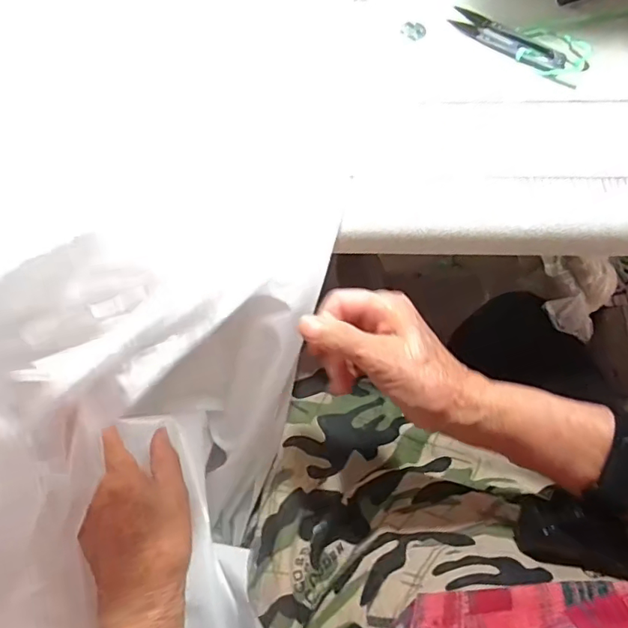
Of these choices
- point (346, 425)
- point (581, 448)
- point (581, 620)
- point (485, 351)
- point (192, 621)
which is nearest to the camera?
point (581, 620)

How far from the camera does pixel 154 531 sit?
0.313m

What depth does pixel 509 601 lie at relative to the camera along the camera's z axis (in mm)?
275

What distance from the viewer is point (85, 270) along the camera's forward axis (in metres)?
0.181

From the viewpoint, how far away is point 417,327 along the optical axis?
32.2cm

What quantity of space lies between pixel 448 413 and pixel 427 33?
0.977 feet

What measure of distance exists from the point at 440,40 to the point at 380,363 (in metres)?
0.266

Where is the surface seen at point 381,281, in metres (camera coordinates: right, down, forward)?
(0.124, -0.059, 0.937)

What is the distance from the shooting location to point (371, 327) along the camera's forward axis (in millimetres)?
342

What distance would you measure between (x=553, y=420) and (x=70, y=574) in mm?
293

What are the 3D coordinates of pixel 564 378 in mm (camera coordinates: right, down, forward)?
(261, 67, 532)

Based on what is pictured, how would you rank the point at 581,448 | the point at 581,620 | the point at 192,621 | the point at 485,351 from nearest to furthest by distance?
1. the point at 581,620
2. the point at 581,448
3. the point at 192,621
4. the point at 485,351

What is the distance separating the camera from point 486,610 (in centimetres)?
27.3

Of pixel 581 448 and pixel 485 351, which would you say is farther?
pixel 485 351

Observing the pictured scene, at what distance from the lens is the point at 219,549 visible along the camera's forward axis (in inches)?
14.85

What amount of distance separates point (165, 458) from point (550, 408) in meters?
0.253

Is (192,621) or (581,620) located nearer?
(581,620)

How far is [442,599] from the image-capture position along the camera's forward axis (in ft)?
0.918

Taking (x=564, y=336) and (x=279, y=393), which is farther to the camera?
(x=564, y=336)

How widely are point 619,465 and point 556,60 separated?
11.28 inches

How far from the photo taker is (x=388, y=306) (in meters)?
0.329

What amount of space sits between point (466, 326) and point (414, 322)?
289mm

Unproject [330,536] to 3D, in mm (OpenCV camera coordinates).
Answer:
(13, 179, 417)
